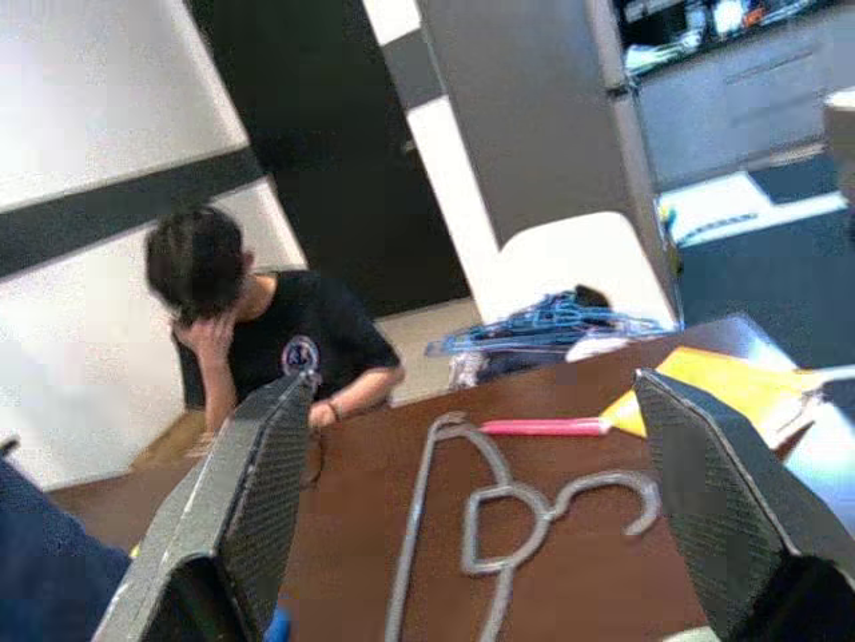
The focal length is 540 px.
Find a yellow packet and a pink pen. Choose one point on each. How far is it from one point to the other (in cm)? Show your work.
Yellow packet: at (720, 383), depth ≈ 48.2 cm
Pink pen: at (540, 428), depth ≈ 52.7 cm
Offset across the image ≈ 16.1 cm
Depth offset = 52.7 - 48.2 = 4.5 cm
Distance = √(offset across the image² + depth offset²) = √(16.1² + 4.5²) = 16.7 cm
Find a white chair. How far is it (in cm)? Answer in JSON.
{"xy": [573, 266], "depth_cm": 95.7}
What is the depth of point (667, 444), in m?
0.10
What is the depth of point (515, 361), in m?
0.84
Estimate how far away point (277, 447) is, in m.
0.09
